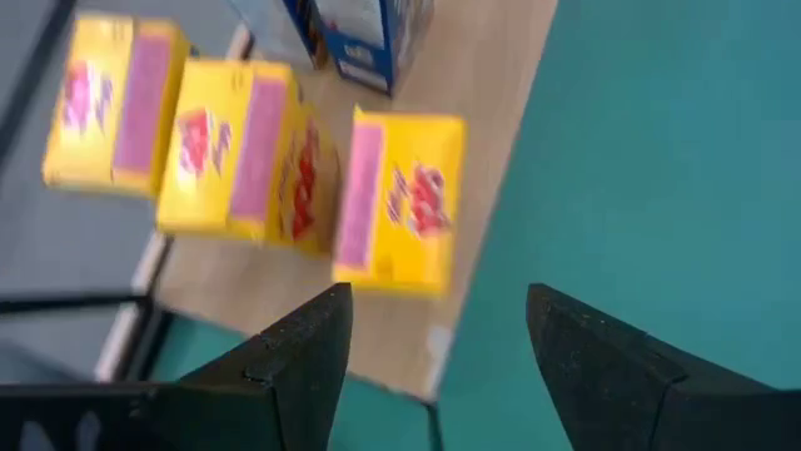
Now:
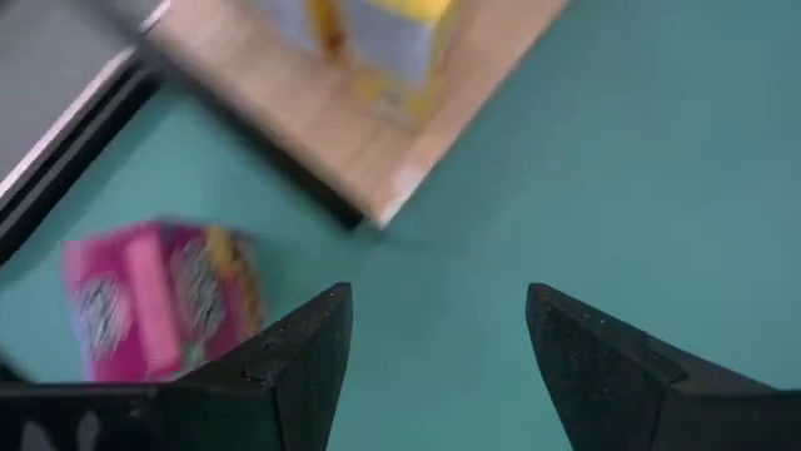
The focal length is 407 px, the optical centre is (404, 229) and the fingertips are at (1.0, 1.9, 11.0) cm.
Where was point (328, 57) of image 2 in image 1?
[325, 258]
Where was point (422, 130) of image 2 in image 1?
[435, 293]
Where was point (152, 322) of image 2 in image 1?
out of view
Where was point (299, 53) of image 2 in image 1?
[297, 261]
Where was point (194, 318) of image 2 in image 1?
out of view
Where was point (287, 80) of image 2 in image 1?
[291, 288]
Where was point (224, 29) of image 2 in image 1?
[221, 263]
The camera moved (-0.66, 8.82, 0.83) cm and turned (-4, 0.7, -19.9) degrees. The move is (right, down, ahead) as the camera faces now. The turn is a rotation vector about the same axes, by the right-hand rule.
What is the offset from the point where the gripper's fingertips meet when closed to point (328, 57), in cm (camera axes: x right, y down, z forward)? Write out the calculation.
In image 1: (325, 258)
Lens distortion: small
Corrected for the turn = (325, 258) rotated by (4, -0.7, 19.9) degrees = (320, 201)
Shift in y = 201 - 57 = 144 px
Pixels from centre = 201 - 229 = -28 px
Depth = (focal length * move down - pixels from centre * move ahead) / shift = (407 * 8.82 - (-28) * 0.83) / 144 = (3589.74 - (-23.24)) / 144 = 3612.98 / 144 = 25.1 cm
Right of the camera = (x - centre x) * depth / focal length = (328 - 404) * 25.1 / 407 = -4.7 cm
Down from the camera = (y - centre y) * depth / focal length = (57 - 229) * 25.1 / 407 = -10.6 cm
From the fingertips = (right, down, depth) - fingertips = (-4.7, -10.6, 25.1) - (1.0, 1.9, 11.0) = (-5.7, -12.5, 14.1) cm
Would the fingertips close on that exact spot? no
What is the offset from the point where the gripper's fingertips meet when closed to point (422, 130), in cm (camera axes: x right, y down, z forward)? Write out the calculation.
In image 1: (435, 293)
Lens distortion: small
Corrected for the turn = (435, 293) rotated by (4, -0.7, 19.9) degrees = (411, 270)
Shift in y = 270 - 130 = 140 px
Pixels from centre = 270 - 229 = 41 px
Depth = (focal length * move down - pixels from centre * move ahead) / shift = (407 * 8.82 - 41 * 0.83) / 140 = (3589.74 - 34.03) / 140 = 3555.71 / 140 = 25.4 cm
Right of the camera = (x - centre x) * depth / focal length = (422 - 404) * 25.4 / 407 = 1.1 cm
Down from the camera = (y - centre y) * depth / focal length = (130 - 229) * 25.4 / 407 = -6.2 cm
From the fingertips = (right, down, depth) - fingertips = (1.1, -6.2, 25.4) - (1.0, 1.9, 11.0) = (0.1, -8.1, 14.4) cm
Would the fingertips close on that exact spot? no
